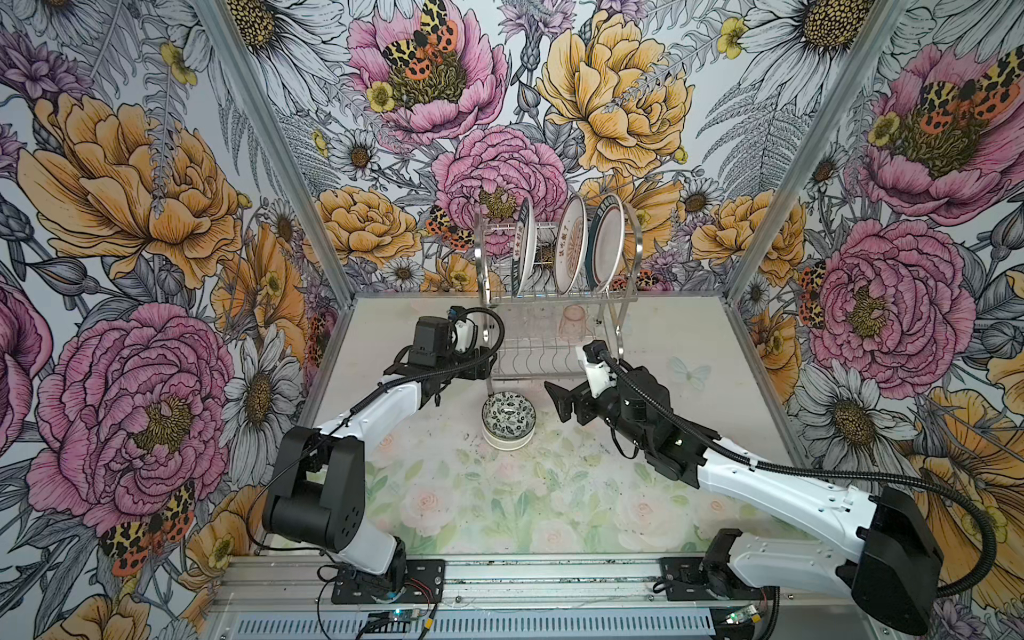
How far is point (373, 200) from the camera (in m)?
1.045
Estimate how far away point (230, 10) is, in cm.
74.7
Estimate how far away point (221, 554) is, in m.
0.754
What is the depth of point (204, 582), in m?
0.716
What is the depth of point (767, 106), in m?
0.885
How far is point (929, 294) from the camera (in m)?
0.678
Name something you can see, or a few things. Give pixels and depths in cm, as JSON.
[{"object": "pink patterned bowl", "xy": [507, 414], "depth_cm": 92.4}, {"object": "pink drinking glass", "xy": [570, 322], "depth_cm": 103.1}, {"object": "cream white bowl", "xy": [518, 443], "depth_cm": 86.1}, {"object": "aluminium front rail", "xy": [473, 580], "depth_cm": 76.6}]
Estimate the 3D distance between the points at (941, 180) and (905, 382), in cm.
34.1
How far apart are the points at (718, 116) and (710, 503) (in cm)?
84.0
